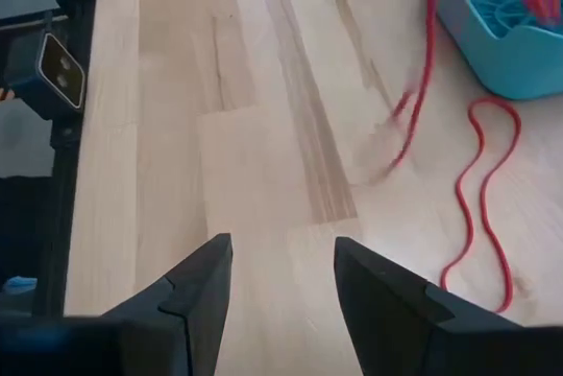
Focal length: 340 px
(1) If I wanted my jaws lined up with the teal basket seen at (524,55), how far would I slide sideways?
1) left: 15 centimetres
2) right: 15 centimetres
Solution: 2
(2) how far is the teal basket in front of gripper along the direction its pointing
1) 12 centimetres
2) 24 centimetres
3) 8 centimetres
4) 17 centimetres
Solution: 1
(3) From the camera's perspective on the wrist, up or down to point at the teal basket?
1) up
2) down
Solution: 1
